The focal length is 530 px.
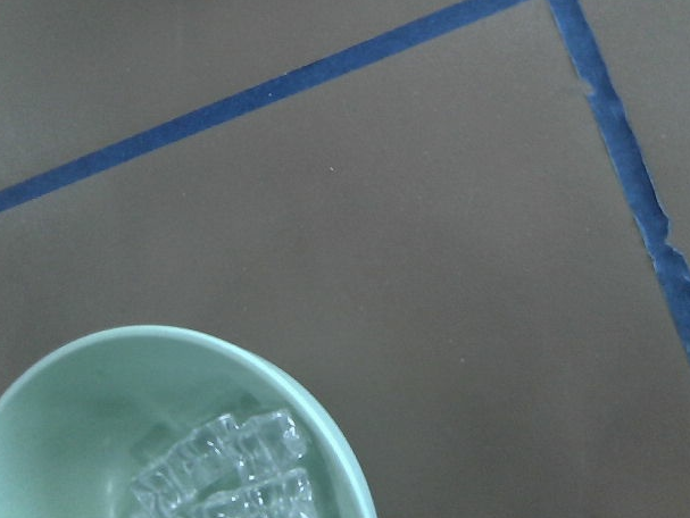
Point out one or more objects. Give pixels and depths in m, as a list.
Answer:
- bowl [55, 420]: 0.170 m
- ice [226, 478]: 0.183 m

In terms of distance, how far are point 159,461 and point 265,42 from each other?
0.168 metres

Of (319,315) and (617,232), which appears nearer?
(617,232)

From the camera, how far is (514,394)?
0.575 feet

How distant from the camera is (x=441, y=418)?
181 mm

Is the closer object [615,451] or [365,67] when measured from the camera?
[615,451]

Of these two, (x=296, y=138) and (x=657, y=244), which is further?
(x=296, y=138)

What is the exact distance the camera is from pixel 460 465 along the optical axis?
177 millimetres

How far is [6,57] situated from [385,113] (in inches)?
7.52

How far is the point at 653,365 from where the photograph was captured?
0.166m

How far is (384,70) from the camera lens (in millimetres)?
202

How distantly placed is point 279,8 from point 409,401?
0.165 metres

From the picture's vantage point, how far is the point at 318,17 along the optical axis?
21.2 cm

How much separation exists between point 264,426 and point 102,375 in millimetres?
54

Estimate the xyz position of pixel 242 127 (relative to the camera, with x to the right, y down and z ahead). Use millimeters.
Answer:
(-42, -54, 215)

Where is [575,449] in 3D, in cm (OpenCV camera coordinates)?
(7.4, 6.1, 16.9)

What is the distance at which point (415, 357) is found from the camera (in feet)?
0.608

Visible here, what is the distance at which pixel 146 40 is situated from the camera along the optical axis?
233 millimetres
